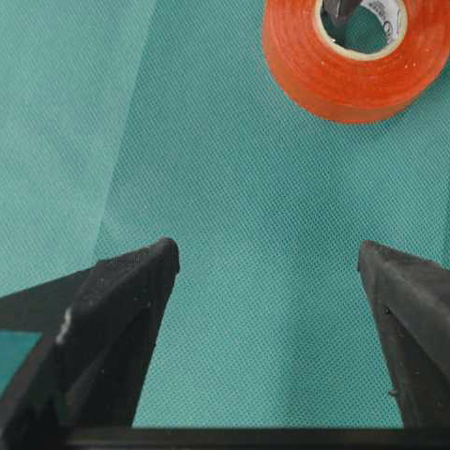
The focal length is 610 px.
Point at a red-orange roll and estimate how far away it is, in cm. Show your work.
Position in the image: (347, 86)
Edge pixels: (267, 61), (445, 61)
Size in pixels = 445 - 267 = 178 px
True size ≈ 6.9 cm
Distance from the camera = focal length · true size / size in pixels = 610 · 6.9 / 178 = 23.6 cm
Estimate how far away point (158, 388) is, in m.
0.218
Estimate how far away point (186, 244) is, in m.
0.229
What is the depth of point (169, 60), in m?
0.241
